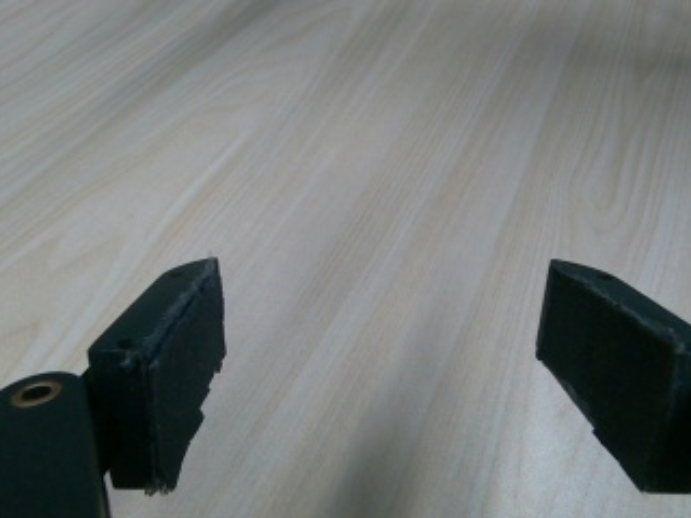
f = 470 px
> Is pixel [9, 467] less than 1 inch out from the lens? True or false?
False
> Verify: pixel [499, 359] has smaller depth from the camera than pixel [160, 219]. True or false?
True
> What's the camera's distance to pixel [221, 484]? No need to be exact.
Approx. 5 inches
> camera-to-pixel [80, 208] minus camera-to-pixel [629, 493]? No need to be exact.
Approx. 2 inches
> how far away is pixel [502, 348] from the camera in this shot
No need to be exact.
Approx. 6 inches
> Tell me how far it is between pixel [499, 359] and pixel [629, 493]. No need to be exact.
Approx. 2 inches
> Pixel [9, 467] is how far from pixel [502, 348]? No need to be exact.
Approx. 6 inches
